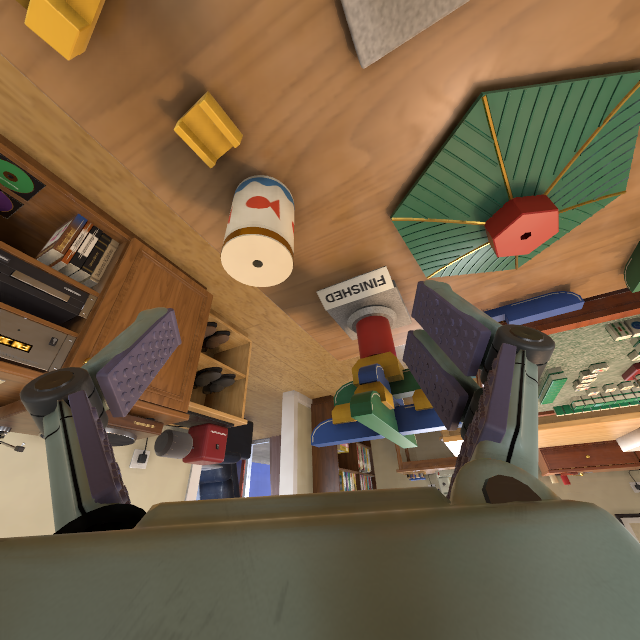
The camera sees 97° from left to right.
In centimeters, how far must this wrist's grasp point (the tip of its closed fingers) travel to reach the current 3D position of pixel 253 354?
218.1

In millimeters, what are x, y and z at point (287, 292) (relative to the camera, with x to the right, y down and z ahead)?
(-44, -37, 375)

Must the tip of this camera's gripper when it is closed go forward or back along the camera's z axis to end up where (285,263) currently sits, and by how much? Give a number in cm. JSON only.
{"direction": "forward", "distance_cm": 9.2}

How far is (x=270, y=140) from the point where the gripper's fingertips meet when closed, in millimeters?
174

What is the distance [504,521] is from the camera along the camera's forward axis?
3.4cm

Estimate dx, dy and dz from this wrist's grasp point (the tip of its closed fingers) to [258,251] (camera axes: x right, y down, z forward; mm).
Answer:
(-36, -56, 81)

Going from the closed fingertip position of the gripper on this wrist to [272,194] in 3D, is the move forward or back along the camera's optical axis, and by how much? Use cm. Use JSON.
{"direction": "forward", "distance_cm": 10.1}

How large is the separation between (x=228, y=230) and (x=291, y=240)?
4.9 centimetres

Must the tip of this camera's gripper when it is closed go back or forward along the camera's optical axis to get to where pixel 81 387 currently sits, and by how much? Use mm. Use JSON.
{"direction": "back", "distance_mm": 52}

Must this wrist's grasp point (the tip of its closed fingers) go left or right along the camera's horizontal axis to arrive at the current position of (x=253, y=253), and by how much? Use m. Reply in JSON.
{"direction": "left", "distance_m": 0.040}

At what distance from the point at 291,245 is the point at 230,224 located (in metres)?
0.05

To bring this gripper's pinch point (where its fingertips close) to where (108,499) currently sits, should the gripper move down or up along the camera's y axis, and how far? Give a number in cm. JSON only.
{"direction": "down", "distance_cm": 3.1}

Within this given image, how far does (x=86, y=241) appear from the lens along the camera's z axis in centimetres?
105.3

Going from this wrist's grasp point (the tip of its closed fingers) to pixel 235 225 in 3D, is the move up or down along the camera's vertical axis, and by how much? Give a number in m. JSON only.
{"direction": "up", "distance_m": 0.075}

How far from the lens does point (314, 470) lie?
276.2cm

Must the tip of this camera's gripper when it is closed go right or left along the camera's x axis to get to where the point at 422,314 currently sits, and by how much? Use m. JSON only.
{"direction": "right", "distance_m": 0.056}

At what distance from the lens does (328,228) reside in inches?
11.50

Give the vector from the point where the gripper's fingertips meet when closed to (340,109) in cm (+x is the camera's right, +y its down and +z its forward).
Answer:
(2.6, -15.9, 7.5)

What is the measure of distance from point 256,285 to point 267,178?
0.09 meters

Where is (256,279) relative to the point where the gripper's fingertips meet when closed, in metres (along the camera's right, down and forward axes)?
(-0.043, -0.038, 0.106)
